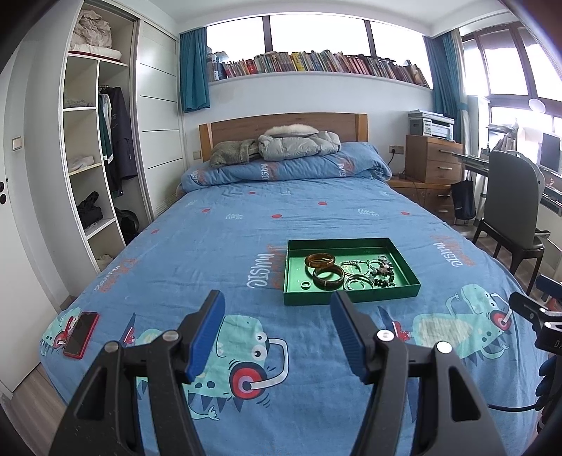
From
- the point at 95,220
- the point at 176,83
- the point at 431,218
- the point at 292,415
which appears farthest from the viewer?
the point at 176,83

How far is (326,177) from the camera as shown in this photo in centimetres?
146.5

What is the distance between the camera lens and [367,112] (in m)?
1.68

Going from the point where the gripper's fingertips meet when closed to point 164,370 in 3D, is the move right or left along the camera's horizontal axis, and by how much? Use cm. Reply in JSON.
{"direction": "left", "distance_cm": 3.9}

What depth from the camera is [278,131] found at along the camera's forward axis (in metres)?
1.52

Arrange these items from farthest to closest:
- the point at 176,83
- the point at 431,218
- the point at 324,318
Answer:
the point at 176,83, the point at 431,218, the point at 324,318

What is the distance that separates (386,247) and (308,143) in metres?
1.10

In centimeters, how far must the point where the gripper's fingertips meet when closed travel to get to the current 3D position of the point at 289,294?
29.3

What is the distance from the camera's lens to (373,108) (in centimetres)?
165.7

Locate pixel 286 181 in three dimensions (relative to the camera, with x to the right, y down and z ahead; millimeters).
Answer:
(57, -385, 1472)

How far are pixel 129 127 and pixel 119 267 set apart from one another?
1140 millimetres

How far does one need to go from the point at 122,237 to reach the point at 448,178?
2745 millimetres

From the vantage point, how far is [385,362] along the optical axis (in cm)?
6.1

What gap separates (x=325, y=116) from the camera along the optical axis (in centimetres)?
169.6

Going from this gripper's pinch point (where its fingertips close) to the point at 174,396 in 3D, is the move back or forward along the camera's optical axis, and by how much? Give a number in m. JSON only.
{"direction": "back", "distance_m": 0.085}

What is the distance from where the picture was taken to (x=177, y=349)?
2.76 inches

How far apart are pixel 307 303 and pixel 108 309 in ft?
1.72

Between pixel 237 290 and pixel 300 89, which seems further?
pixel 300 89

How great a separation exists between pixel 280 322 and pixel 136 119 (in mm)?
1619

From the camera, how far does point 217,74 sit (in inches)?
61.60

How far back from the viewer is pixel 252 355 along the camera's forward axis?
329mm

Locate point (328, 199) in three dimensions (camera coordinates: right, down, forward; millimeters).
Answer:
(250, -187, 1049)

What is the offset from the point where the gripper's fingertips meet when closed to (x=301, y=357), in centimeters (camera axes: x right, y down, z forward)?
(3.9, 16.9, 18.8)

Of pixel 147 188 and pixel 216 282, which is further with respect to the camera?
pixel 147 188

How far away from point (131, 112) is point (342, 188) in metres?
1.58

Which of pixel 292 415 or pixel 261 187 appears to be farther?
pixel 261 187

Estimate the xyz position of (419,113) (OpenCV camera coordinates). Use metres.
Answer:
(1.303, -1.140, 1.433)
